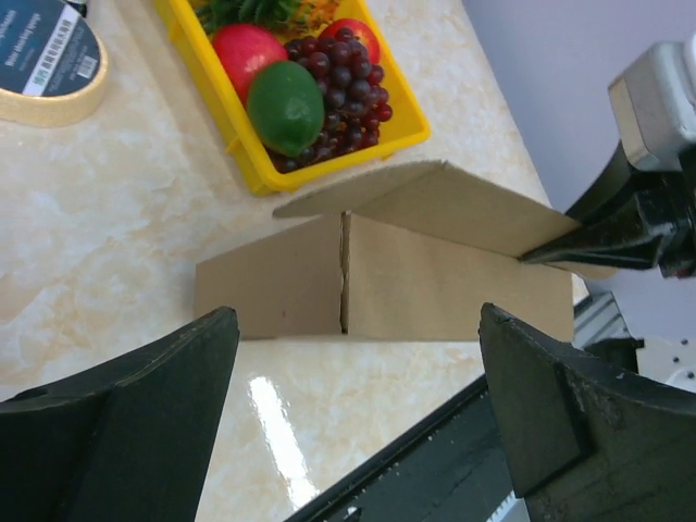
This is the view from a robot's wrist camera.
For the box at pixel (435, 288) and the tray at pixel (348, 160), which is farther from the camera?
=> The tray.
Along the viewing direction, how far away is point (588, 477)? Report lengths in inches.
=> 3.0 inches.
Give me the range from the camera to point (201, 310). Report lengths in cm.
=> 32.1 centimetres.
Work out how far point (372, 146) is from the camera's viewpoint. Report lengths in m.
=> 0.489 metres.
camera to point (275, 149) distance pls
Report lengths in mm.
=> 367 millimetres.
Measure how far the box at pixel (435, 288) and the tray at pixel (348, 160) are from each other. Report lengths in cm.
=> 22.2 centimetres.
